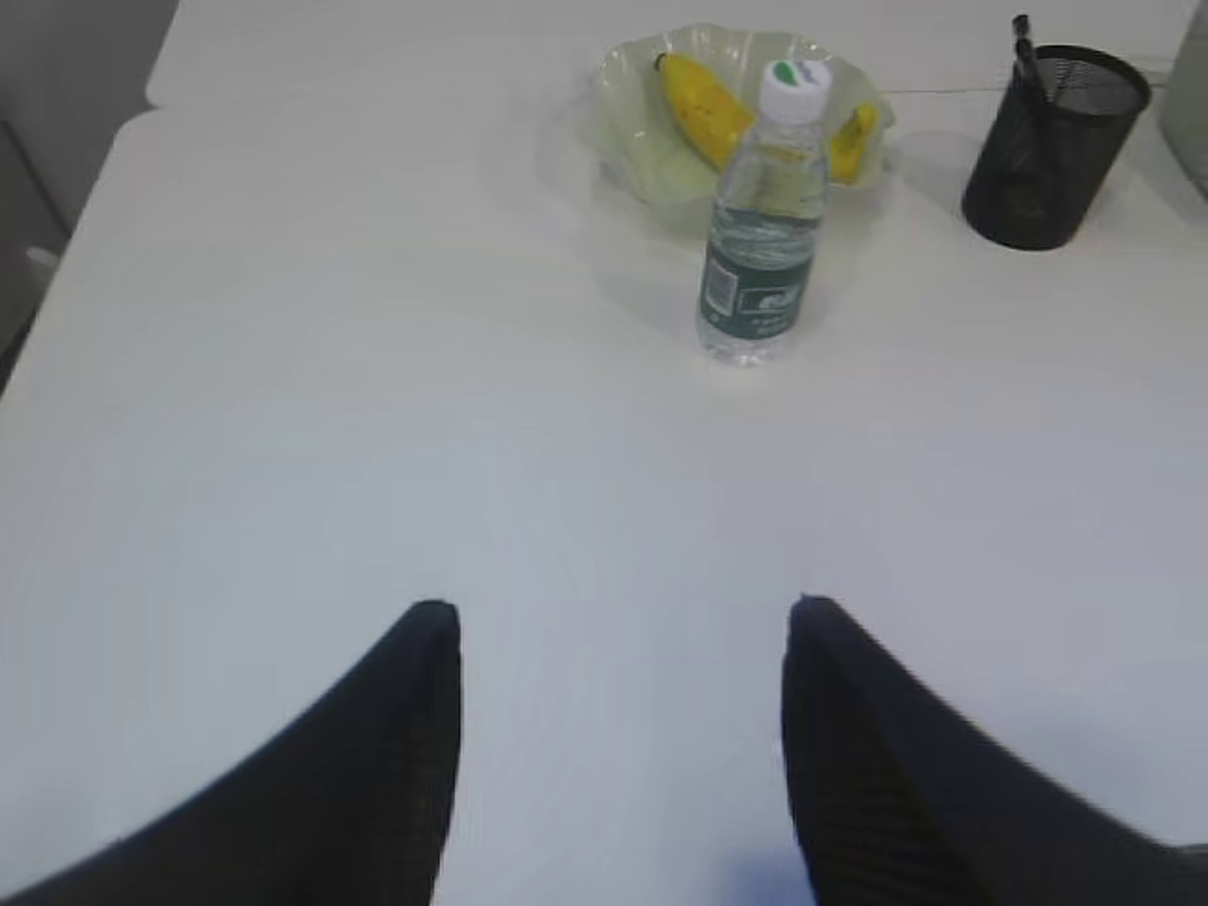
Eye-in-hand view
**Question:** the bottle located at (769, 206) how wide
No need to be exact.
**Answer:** The physical width of the bottle located at (769, 206) comes out to 5 cm.

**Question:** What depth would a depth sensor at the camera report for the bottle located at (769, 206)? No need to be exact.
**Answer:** The distance from the camera to the bottle located at (769, 206) is 47 cm.

